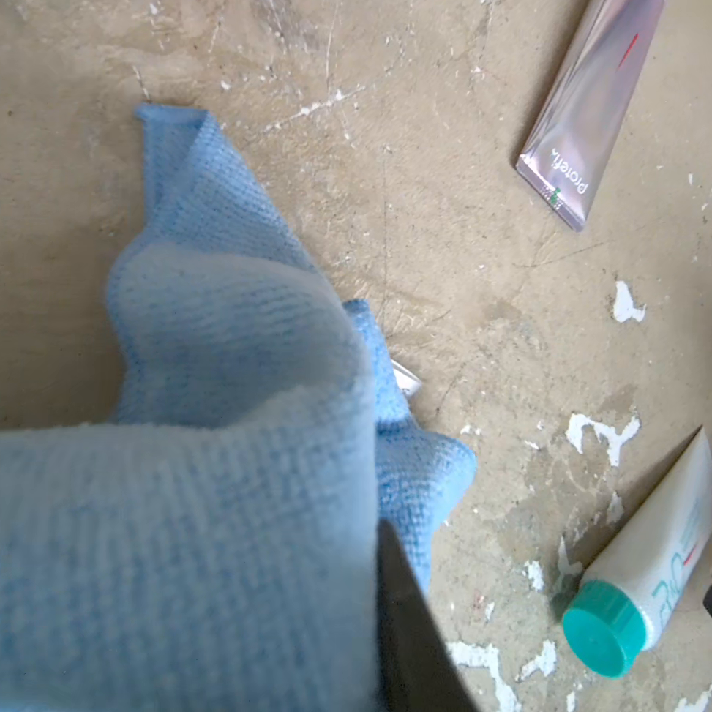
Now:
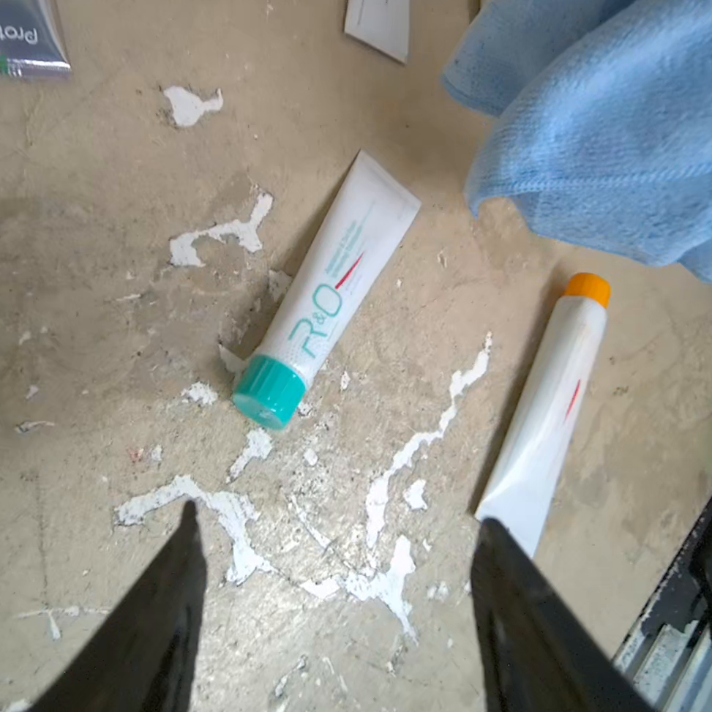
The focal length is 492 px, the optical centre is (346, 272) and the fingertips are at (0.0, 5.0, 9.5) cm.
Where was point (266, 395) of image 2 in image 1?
[618, 630]
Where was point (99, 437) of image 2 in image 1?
[465, 562]
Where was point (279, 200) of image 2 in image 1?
[642, 431]
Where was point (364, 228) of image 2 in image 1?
[701, 514]
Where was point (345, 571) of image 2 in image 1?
out of view
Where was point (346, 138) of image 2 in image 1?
[698, 407]
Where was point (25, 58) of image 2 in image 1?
[567, 199]
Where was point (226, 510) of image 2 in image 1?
[504, 707]
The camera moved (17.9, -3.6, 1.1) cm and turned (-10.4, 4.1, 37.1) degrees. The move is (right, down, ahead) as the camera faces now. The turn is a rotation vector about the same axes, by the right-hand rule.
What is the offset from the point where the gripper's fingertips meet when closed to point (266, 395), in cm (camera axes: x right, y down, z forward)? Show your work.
In image 1: (618, 630)
Lens distortion: small
Corrected for the turn = (618, 630) rotated by (10.4, -4.1, -37.1) degrees = (673, 311)
Shift in x = 673 - 266 = 407 px
Pixels from centre = 673 - 346 = 327 px
Depth = (focal length · move right - pixels from centre · move ahead) / shift = (492 · 17.9 - 327 · 1.1) / 407 = (8806.8 - 359.7) / 407 = 8447.1 / 407 = 20.8 cm
Right of the camera ≈ -3.4 cm
Down from the camera ≈ 4.9 cm
Offset = (right, down, depth) - fingertips = (-3.4, 4.9, 20.8) - (0.0, 5.0, 9.5) = (-3.4, -0.1, 11.3) cm
Is that point where the fingertips would close? no
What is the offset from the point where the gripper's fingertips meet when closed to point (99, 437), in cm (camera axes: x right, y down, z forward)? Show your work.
In image 1: (465, 562)
Lens distortion: small
Corrected for the turn = (465, 562) rotated by (10.4, -4.1, -37.1) degrees = (534, 348)
Shift in x = 534 - 99 = 435 px
Pixels from centre = 534 - 346 = 188 px
Depth = (focal length · move right - pixels from centre · move ahead) / shift = (492 · 17.9 - 188 · 1.1) / 435 = (8806.8 - 206.8) / 435 = 8600 / 435 = 19.8 cm
Right of the camera ≈ -9.9 cm
Down from the camera ≈ 6.2 cm
Offset = (right, down, depth) - fingertips = (-9.9, 6.2, 19.8) - (0.0, 5.0, 9.5) = (-9.9, 1.2, 10.3) cm
Is that point where the fingertips would close? no
